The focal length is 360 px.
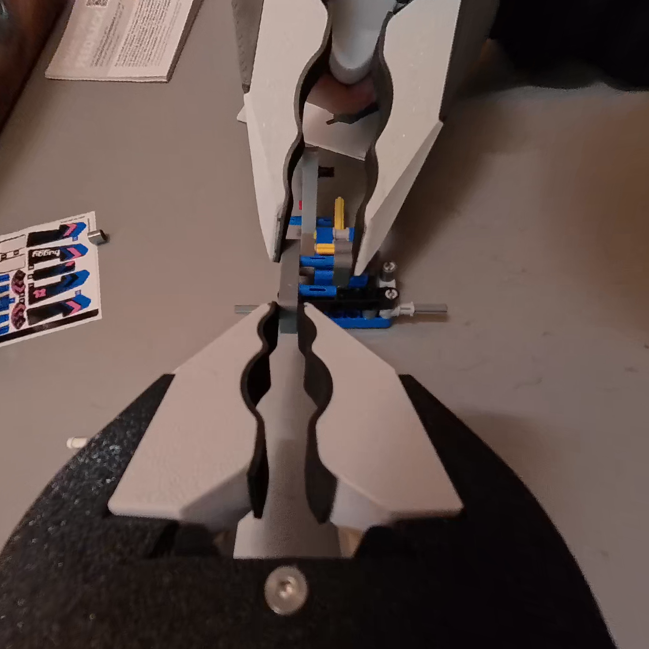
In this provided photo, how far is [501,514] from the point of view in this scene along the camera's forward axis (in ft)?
0.21

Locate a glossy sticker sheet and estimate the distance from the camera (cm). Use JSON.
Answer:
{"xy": [32, 281], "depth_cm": 19.9}

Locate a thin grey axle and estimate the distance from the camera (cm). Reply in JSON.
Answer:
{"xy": [430, 310], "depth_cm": 18.4}

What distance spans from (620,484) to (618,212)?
0.464 feet

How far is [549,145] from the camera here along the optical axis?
23.3cm

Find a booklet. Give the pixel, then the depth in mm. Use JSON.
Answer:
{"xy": [131, 23], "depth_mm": 284}

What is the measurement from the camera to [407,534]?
61 millimetres

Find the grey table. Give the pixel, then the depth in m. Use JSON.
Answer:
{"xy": [554, 335], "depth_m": 0.186}

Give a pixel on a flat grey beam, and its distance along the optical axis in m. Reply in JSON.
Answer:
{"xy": [289, 301], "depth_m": 0.145}

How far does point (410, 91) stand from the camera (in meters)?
0.14

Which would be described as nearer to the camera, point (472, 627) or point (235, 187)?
point (472, 627)

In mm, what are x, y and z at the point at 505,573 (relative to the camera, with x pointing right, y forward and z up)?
(28, 57, -39)

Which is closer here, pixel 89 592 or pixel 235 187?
pixel 89 592

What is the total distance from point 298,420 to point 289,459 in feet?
0.06

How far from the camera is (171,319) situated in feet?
0.62

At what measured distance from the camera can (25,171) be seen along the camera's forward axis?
23.4 centimetres

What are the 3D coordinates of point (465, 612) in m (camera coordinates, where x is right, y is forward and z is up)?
(0.018, 0.048, -0.039)

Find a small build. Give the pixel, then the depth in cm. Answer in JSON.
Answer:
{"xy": [343, 288], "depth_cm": 17.0}

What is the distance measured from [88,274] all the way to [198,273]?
0.07 meters

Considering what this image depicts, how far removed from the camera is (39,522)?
0.180 ft

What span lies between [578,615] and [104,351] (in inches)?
8.10

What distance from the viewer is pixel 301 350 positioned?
0.13 meters
